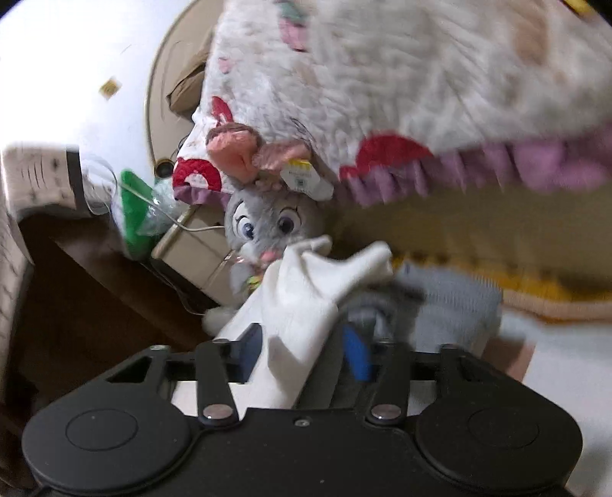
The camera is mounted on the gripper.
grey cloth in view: yes
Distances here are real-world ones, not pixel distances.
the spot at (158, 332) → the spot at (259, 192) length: 33.5 centimeters
